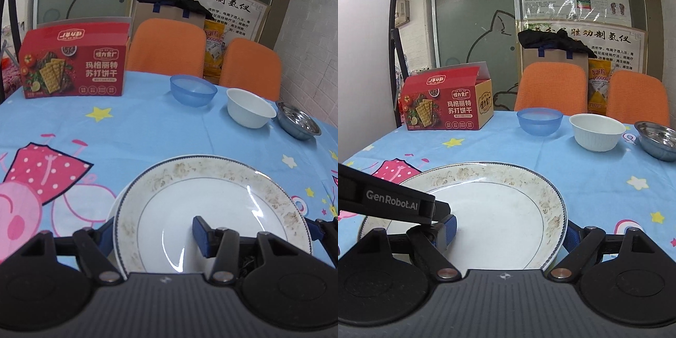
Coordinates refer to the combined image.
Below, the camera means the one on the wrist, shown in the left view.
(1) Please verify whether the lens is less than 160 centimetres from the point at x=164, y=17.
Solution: yes
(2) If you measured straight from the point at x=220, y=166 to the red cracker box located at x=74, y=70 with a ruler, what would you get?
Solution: 31.4 centimetres
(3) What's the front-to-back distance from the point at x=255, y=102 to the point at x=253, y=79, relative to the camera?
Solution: 47.0 centimetres
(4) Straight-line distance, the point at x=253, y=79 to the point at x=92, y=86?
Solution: 84.6 centimetres
